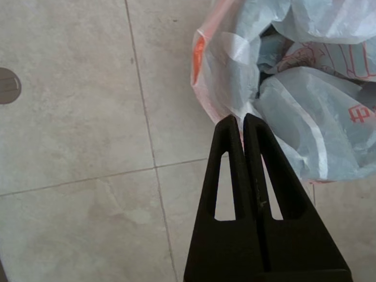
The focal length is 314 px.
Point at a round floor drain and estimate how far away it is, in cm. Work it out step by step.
Position in the image: (0, 86)
Endpoints: (1, 67), (1, 104)
Size in the image = 104 − 67 = 37 px
Physical size ≈ 6.1 cm
Depth = focal length × physical size / size in the image = 314 × 6.1 / 37 = 51.8 cm
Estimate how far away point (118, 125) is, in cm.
56.0
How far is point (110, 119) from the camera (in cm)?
55.6
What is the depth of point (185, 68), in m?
0.56
